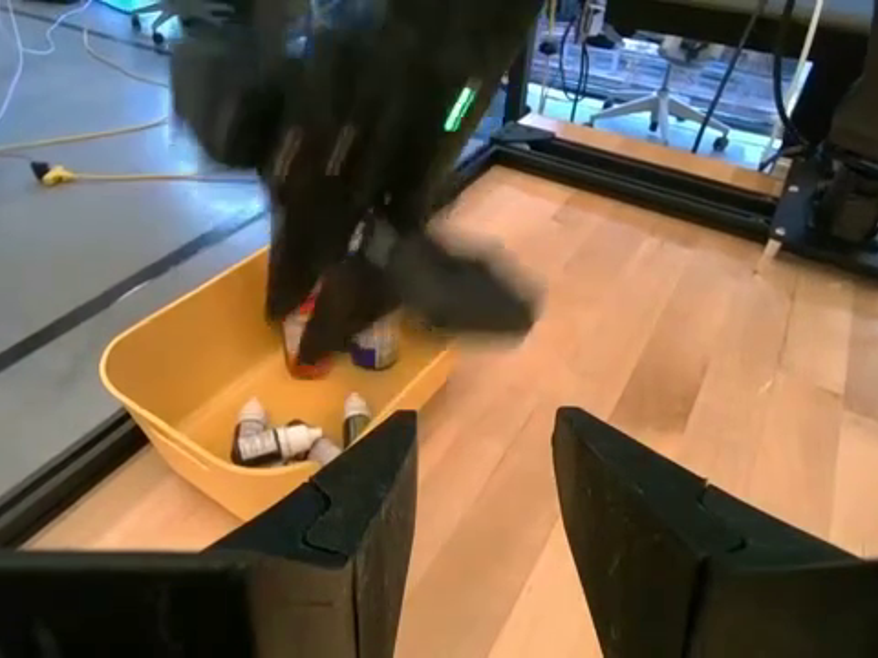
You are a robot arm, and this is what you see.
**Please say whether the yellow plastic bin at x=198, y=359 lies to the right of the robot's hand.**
No.

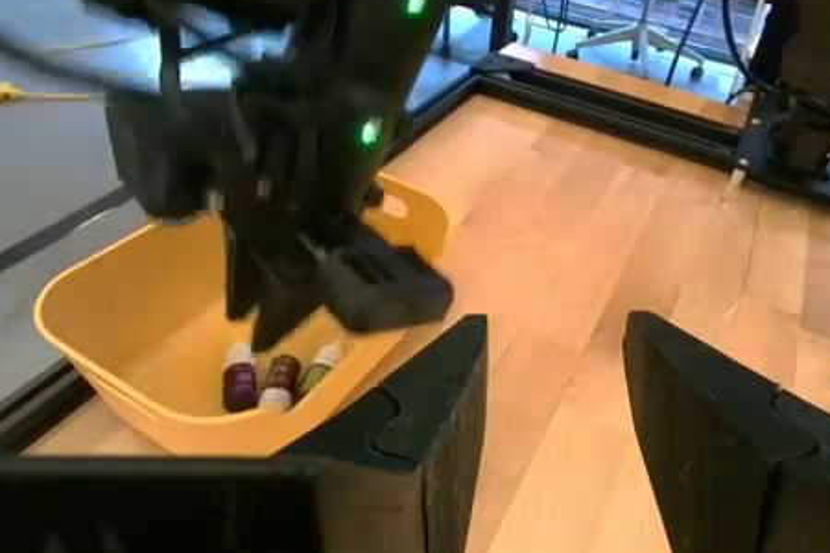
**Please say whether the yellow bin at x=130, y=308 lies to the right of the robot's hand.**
No.

